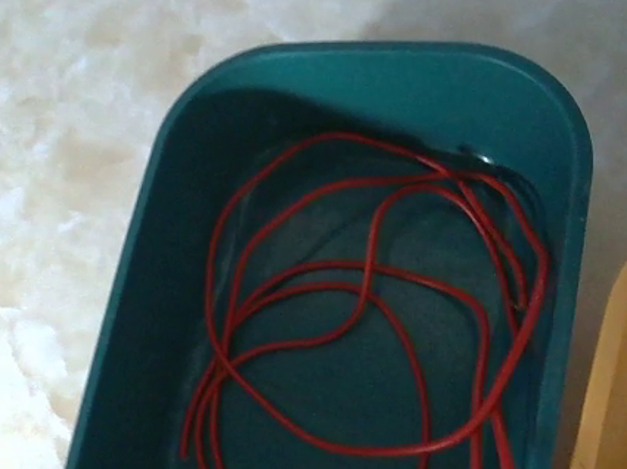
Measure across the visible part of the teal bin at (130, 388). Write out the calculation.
Physical size ≈ 16.5 cm
Edge pixels: (105, 321), (561, 388)
Apparent size = √((561 − 105)² + (388 − 321)²) = 461 px
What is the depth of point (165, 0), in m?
0.35
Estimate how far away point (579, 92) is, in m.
0.26
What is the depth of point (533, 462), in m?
0.17
